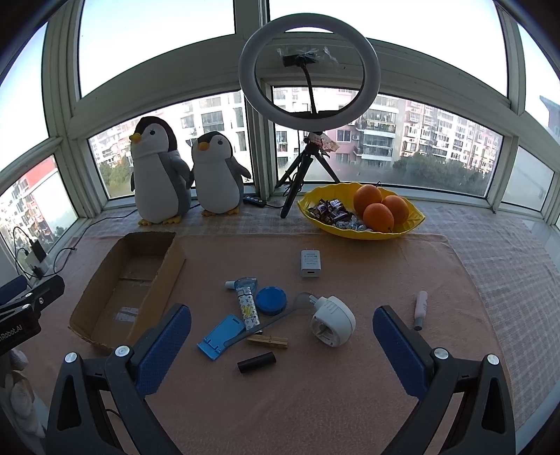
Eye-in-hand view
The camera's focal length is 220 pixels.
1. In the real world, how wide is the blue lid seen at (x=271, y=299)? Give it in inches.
Approximately 1.9 in.
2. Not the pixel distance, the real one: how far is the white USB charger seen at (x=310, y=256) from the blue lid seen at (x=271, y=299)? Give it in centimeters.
Approximately 10.9 cm.
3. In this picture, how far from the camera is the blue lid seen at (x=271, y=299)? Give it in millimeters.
Maybe 334 mm.
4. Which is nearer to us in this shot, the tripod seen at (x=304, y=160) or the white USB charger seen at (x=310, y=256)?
The white USB charger is in front.
